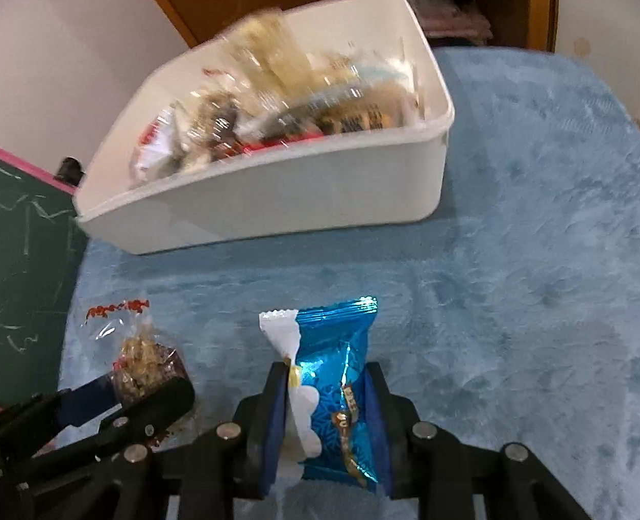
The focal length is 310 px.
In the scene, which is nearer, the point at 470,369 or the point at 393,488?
the point at 393,488

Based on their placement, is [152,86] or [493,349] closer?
[493,349]

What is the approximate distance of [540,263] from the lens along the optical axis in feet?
0.524

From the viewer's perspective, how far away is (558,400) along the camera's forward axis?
123 millimetres

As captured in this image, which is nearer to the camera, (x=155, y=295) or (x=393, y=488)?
(x=393, y=488)

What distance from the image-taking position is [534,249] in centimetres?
16.5

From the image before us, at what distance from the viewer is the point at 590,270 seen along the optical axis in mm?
145

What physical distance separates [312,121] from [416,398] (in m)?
0.189

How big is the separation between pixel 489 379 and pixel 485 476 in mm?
101

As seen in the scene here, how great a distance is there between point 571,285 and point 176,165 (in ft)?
1.104

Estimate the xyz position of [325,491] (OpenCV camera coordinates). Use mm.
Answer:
(3, 131, 142)

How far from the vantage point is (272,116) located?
0.656ft

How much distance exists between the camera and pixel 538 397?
0.128 m

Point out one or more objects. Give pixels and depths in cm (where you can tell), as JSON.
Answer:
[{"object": "clear packet", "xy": [140, 352]}, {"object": "white bin", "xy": [272, 199], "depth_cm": 18.3}]

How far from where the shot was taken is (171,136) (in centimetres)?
26.0

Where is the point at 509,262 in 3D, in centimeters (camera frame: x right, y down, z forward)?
(11.6, -0.1, 16.7)

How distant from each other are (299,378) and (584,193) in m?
0.232

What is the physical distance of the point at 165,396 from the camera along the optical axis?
10.5cm
